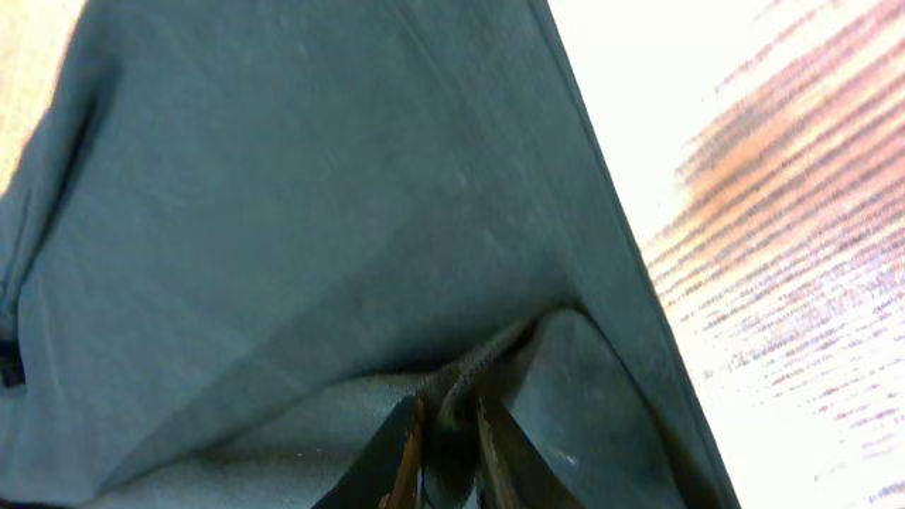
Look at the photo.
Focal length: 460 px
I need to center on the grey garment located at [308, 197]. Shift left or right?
To reach the grey garment located at [308, 197], the hand has to go left.
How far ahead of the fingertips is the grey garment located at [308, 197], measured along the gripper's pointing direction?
Looking down the gripper's axis, the fingertips are behind the grey garment located at [308, 197] by 9.8 centimetres.
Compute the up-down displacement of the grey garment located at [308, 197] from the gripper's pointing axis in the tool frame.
According to the wrist camera, the grey garment located at [308, 197] sits relative to the claw's center line at 1.7 centimetres up.
